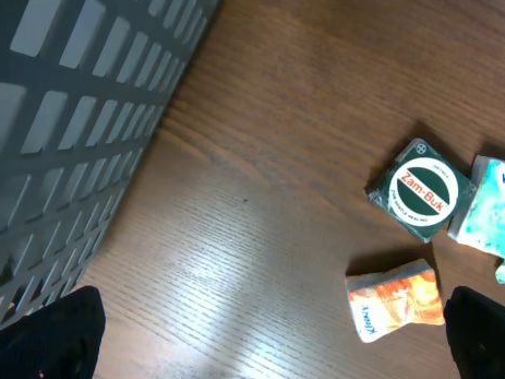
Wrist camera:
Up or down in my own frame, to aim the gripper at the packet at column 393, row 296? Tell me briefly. Move the gripper down.
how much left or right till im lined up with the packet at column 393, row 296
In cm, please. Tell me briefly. Just about 10.0 cm to the right.
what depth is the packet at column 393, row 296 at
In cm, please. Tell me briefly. Maybe 28.8 cm.
